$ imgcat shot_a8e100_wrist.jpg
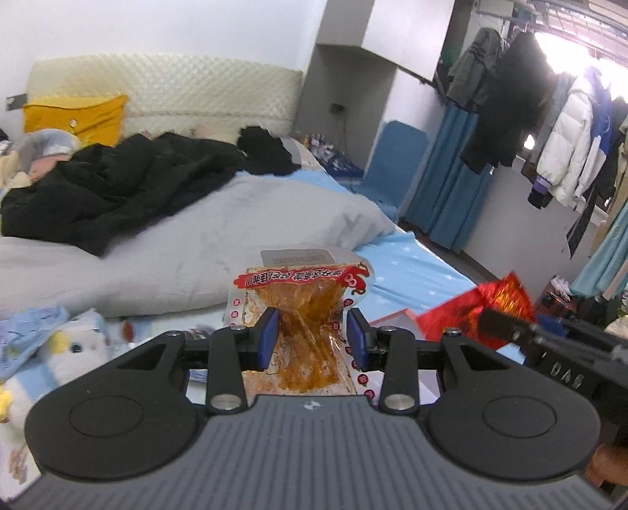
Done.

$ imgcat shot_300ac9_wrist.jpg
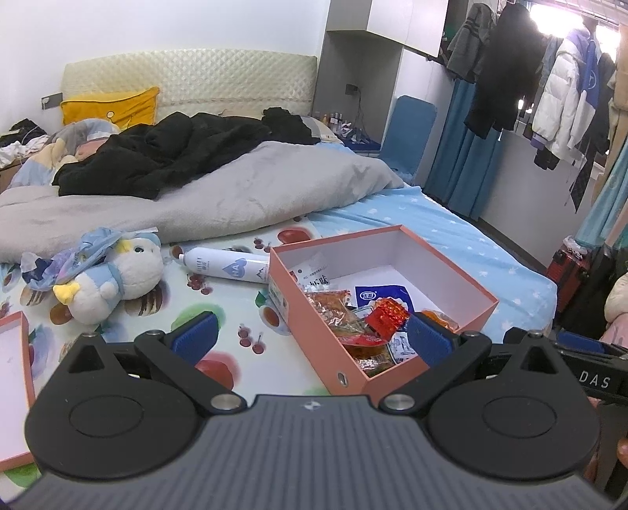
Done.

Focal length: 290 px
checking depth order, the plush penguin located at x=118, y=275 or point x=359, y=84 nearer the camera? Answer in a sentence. Between the plush penguin located at x=118, y=275 and point x=359, y=84, the one more in the foreground is the plush penguin located at x=118, y=275.
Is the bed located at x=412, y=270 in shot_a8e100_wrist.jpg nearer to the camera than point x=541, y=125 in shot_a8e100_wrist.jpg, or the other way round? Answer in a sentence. Of point x=541, y=125 in shot_a8e100_wrist.jpg and the bed located at x=412, y=270 in shot_a8e100_wrist.jpg, the shallower in depth is the bed located at x=412, y=270 in shot_a8e100_wrist.jpg.
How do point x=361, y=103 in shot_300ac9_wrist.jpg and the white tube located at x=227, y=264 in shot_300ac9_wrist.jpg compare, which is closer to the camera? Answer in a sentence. In the depth comparison of point x=361, y=103 in shot_300ac9_wrist.jpg and the white tube located at x=227, y=264 in shot_300ac9_wrist.jpg, the closer one is the white tube located at x=227, y=264 in shot_300ac9_wrist.jpg.
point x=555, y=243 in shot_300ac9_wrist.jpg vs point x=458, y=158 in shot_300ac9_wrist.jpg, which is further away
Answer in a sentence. Comparing how far point x=555, y=243 in shot_300ac9_wrist.jpg and point x=458, y=158 in shot_300ac9_wrist.jpg are from the camera, the farther is point x=458, y=158 in shot_300ac9_wrist.jpg.
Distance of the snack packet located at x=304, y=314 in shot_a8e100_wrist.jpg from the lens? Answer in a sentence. In camera coordinates, the snack packet located at x=304, y=314 in shot_a8e100_wrist.jpg has a depth of 0.14 m.
